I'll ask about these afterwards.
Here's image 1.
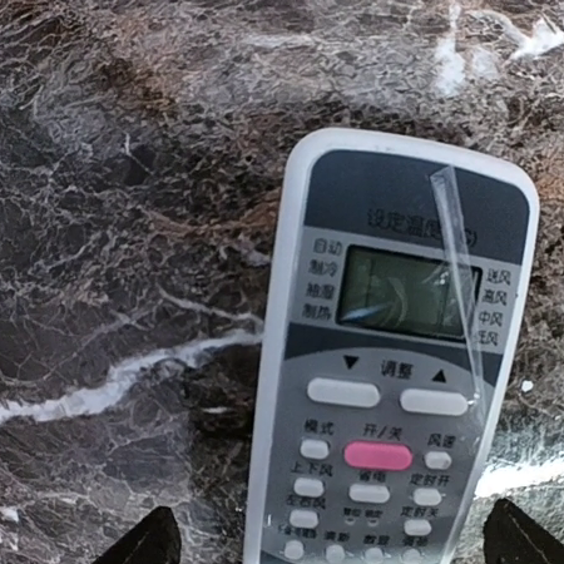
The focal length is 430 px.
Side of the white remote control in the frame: right.
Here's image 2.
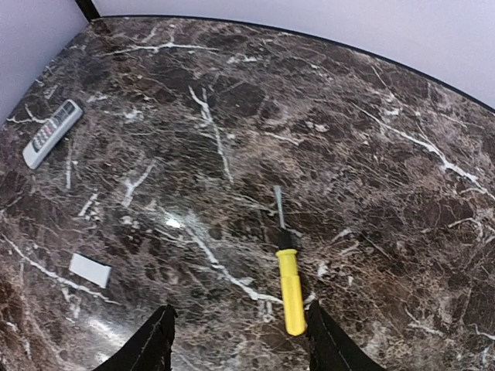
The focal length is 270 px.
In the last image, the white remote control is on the left.
